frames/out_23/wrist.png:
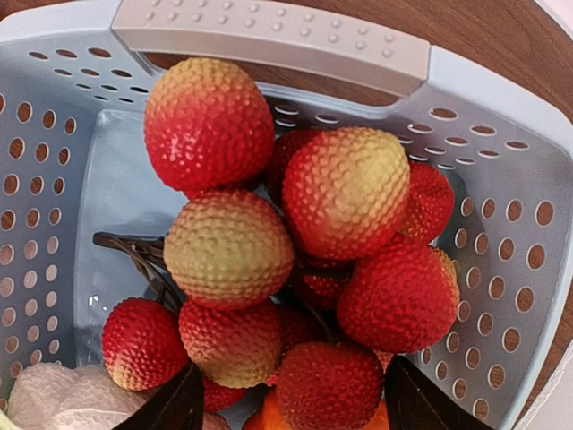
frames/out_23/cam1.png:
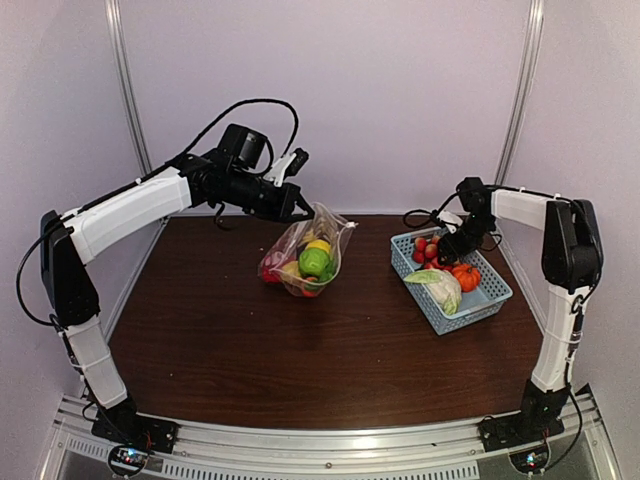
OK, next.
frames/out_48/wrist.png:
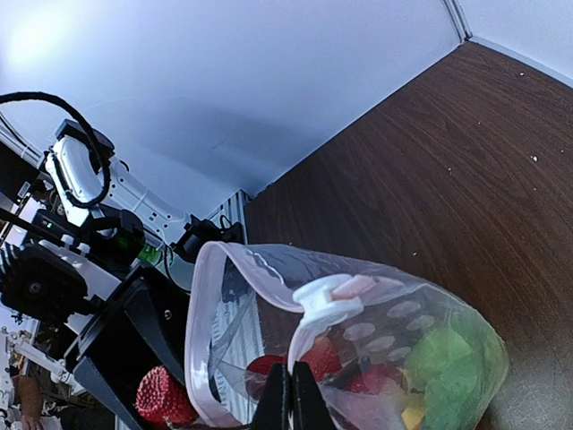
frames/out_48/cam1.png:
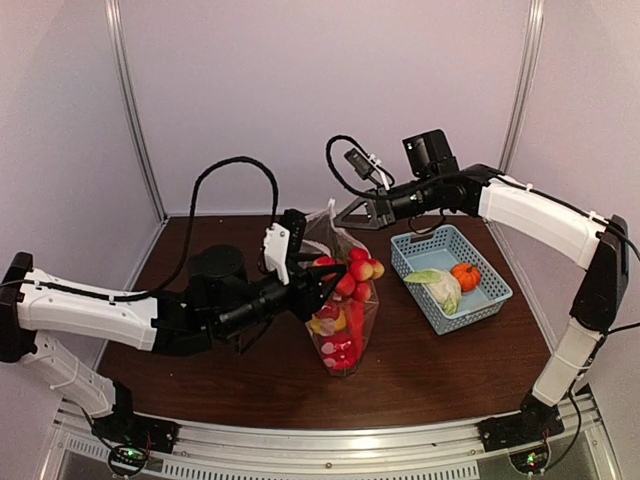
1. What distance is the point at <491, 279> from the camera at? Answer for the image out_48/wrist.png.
Around 313 mm.
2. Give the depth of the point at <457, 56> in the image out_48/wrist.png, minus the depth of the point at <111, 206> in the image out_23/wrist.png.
411 mm.
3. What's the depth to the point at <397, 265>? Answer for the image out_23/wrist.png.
Around 80 mm.
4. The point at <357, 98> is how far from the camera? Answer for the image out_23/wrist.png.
Around 81 mm.
